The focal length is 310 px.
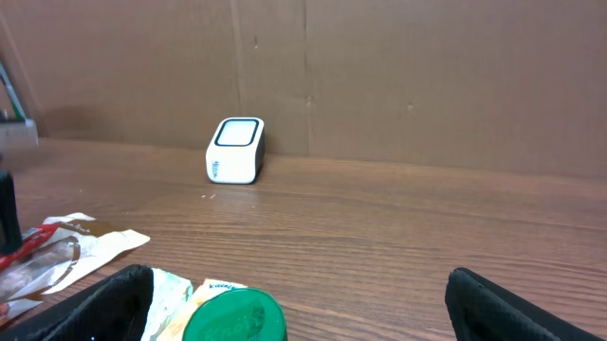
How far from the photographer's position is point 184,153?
69.2cm

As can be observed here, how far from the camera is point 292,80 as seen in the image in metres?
0.601

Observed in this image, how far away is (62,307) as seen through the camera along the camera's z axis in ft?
0.214

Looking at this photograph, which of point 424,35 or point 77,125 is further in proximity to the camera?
point 77,125

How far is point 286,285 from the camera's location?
0.334m

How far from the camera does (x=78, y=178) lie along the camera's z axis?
0.596 metres

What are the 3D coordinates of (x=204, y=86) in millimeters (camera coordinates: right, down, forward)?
(-208, -178, 662)

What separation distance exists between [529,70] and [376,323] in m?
0.468

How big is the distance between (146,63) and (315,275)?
60.6 cm

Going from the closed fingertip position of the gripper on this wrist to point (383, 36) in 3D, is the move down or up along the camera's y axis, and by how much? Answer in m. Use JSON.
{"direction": "up", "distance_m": 0.263}

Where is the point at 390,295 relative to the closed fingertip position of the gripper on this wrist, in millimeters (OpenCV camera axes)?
(93, 96, 223)

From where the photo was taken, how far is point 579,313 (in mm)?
291

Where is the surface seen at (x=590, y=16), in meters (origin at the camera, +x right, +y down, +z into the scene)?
(0.417, -0.220, 0.441)

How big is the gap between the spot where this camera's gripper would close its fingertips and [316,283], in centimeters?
25.8

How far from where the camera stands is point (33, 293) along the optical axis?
12.66 inches

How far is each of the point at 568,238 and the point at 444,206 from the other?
0.490 ft

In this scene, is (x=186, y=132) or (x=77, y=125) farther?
(x=77, y=125)

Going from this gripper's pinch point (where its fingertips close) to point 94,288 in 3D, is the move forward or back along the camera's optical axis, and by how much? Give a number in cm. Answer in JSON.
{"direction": "back", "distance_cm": 2.0}

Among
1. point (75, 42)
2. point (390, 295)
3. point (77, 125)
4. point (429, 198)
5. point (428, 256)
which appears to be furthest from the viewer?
point (77, 125)

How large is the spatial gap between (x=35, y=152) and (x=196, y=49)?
48.6cm

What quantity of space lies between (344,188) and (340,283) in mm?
215

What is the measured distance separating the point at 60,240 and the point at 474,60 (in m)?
0.653

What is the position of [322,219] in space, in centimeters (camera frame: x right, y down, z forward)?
(3.2, 7.3, 44.6)

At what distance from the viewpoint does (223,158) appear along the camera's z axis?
21.05 inches

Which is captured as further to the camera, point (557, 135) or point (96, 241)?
point (557, 135)

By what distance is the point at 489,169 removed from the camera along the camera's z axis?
0.566m

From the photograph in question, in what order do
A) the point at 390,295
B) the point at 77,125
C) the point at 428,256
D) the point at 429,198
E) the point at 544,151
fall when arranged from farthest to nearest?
the point at 77,125, the point at 544,151, the point at 429,198, the point at 428,256, the point at 390,295
